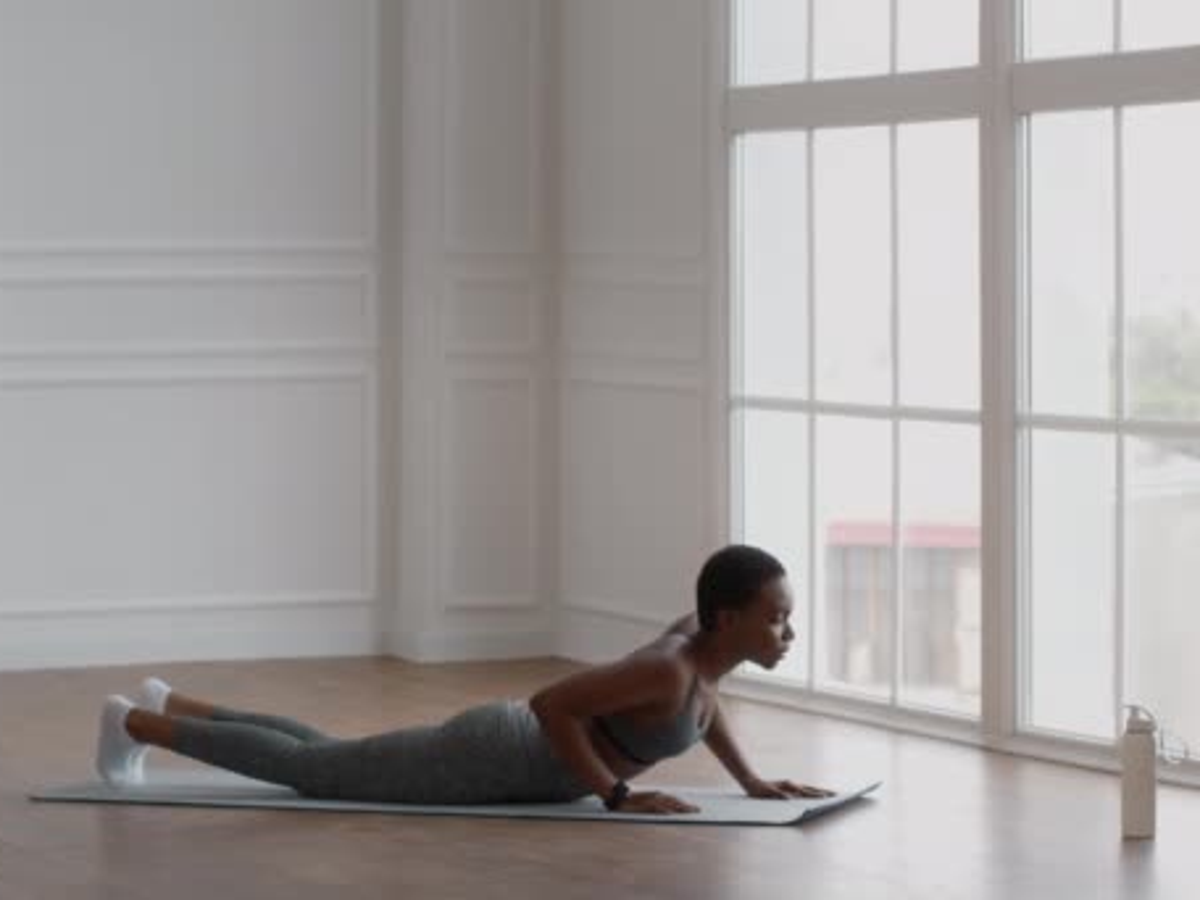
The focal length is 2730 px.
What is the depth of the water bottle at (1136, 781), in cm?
579.7
